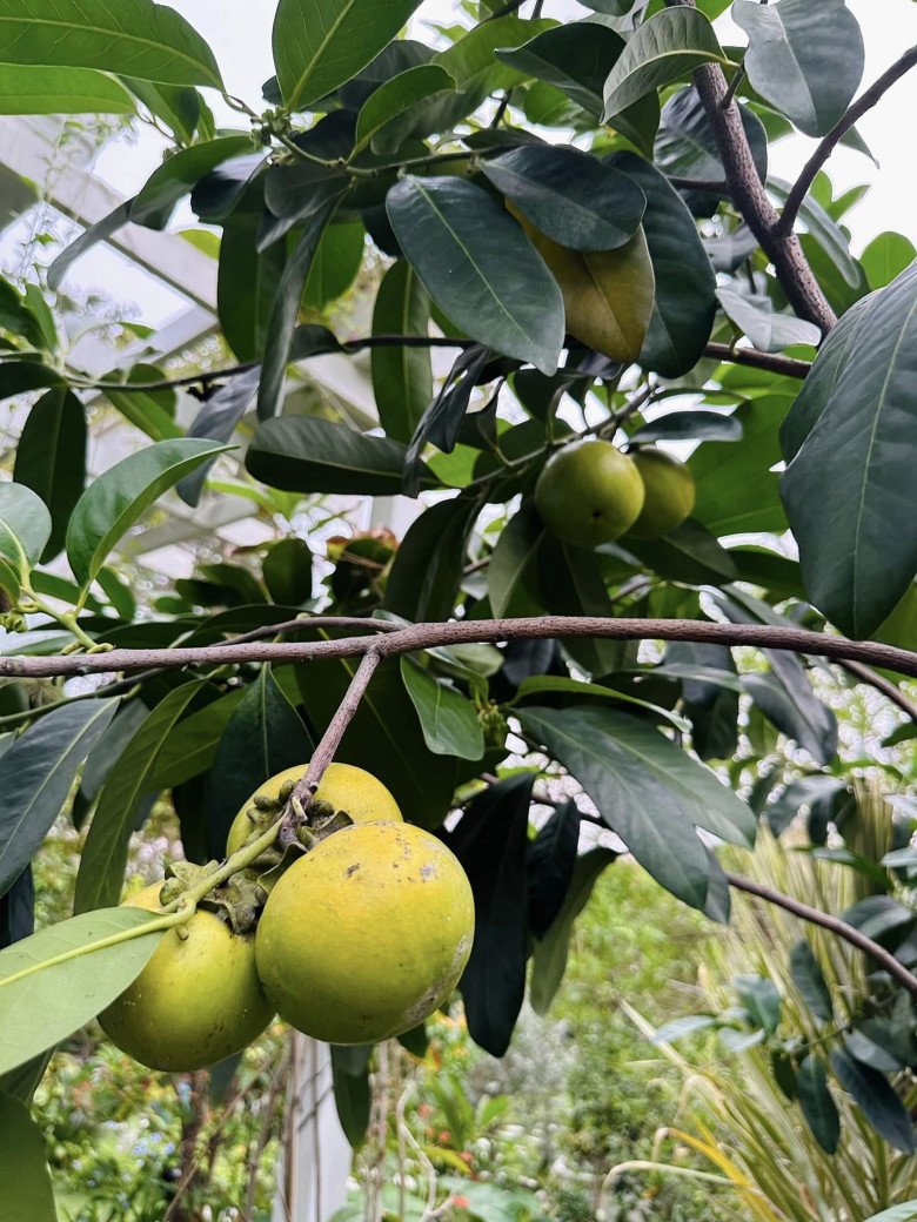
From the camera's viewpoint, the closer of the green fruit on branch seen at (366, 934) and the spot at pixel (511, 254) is the green fruit on branch seen at (366, 934).
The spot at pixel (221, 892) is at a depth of forty-nine centimetres.
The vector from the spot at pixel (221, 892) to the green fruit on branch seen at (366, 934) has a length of seven centimetres.
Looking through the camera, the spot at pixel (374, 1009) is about forty-six centimetres away.
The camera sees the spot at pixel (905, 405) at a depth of forty-nine centimetres.
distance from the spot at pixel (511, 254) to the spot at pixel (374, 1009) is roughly forty-one centimetres
